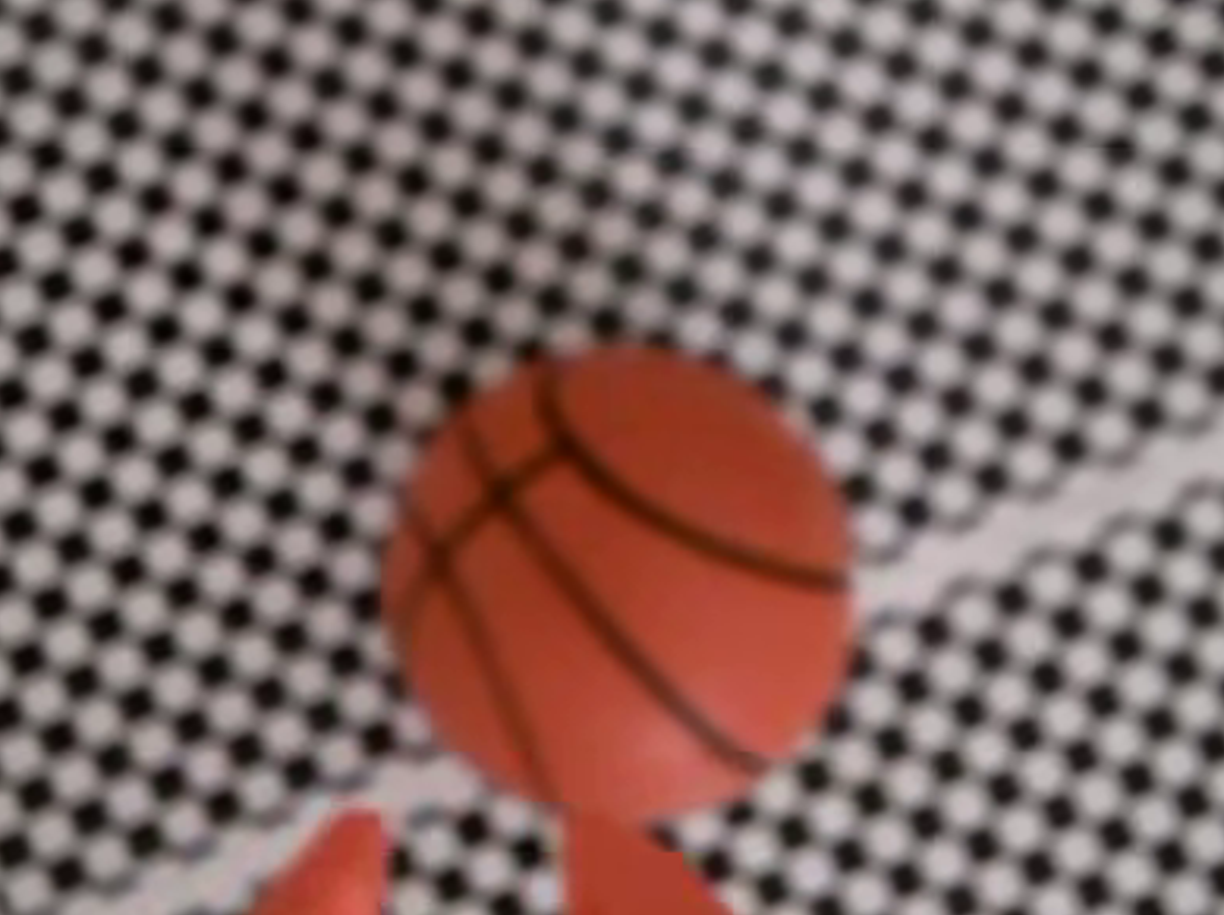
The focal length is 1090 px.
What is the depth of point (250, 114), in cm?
19.6
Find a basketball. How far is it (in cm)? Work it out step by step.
Pixel: (618, 614)
Edge pixels: (385, 583), (847, 583)
Size in the image = 847 - 385 = 462 px
Physical size ≈ 6.0 cm
Depth = focal length × physical size / size in the image = 1090 × 6.0 / 462 = 14.2 cm
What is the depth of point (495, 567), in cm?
13.7
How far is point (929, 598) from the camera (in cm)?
19.1
